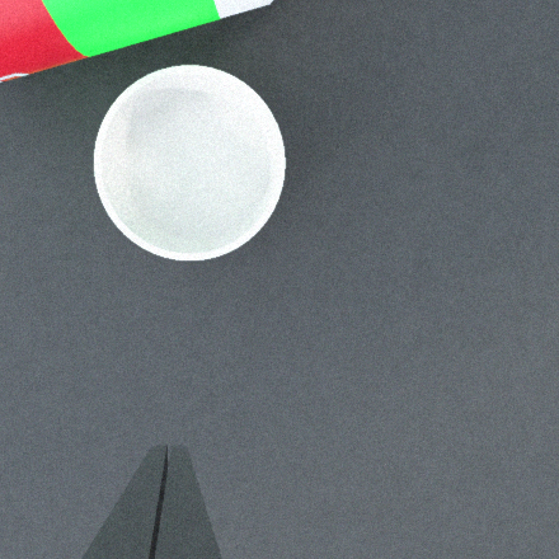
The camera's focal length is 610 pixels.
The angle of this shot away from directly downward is 8°.
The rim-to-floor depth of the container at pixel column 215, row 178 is 15 millimeters.
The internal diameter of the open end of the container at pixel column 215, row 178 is 41 millimeters.
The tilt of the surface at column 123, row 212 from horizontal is 84°.
